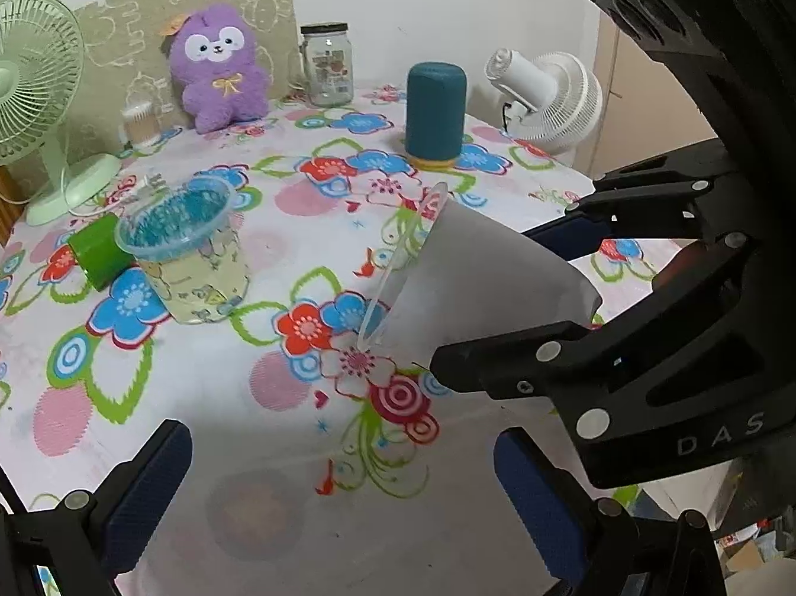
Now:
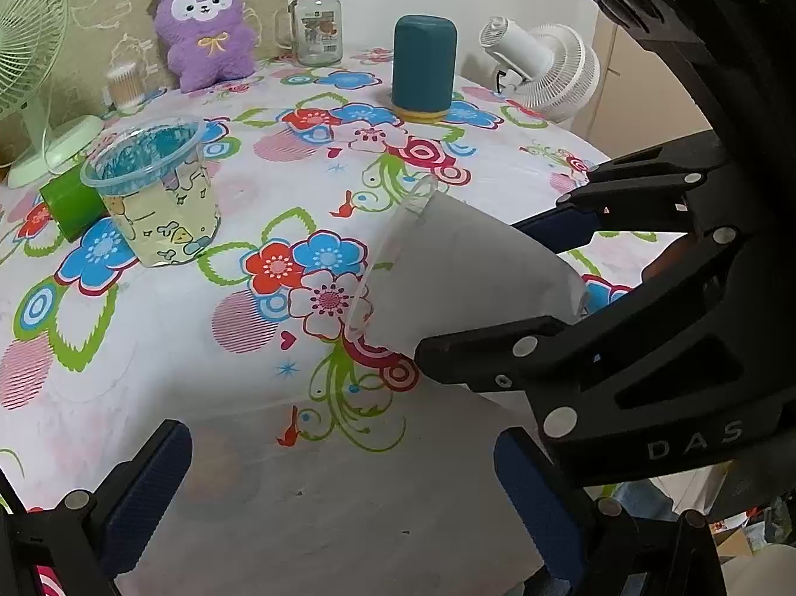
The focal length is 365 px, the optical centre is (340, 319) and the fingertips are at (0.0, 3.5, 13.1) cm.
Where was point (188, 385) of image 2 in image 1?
[230, 438]
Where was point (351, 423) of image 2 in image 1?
[380, 473]
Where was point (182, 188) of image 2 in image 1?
[216, 255]
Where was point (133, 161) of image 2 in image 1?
[163, 220]
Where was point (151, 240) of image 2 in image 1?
[186, 301]
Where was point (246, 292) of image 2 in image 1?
[279, 353]
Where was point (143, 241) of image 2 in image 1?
[179, 302]
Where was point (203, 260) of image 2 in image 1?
[236, 319]
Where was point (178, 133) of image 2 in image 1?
[207, 195]
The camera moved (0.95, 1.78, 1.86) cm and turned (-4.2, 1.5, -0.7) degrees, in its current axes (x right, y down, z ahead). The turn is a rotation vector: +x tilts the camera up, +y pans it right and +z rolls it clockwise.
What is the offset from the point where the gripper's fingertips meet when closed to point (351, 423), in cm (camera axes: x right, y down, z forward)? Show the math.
Match in image 1: (380, 473)
Lens distortion: too large to triangulate
Depth ≈ 14.5 cm
Right of the camera = (x − centre x) × depth / focal length = (351 − 340) × 14.5 / 365 = 0.4 cm
Down from the camera = (y − centre y) × depth / focal length = (423 − 319) × 14.5 / 365 = 4.1 cm
From the fingertips = (right, down, depth) − fingertips = (0.4, 4.1, 14.5) − (0.0, 3.5, 13.1) = (0.4, 0.6, 1.4) cm
Between the fingers? maybe
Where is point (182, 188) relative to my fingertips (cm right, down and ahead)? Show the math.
Match in image 1: (216, 255)
Lens distortion: too large to triangulate
Depth ≈ 17.1 cm
Right of the camera ≈ -8.3 cm
Down from the camera ≈ -6.9 cm
From the fingertips = (right, down, depth) − fingertips = (-8.3, -6.9, 17.1) − (0.0, 3.5, 13.1) = (-8.3, -10.4, 4.0) cm
Between the fingers? no
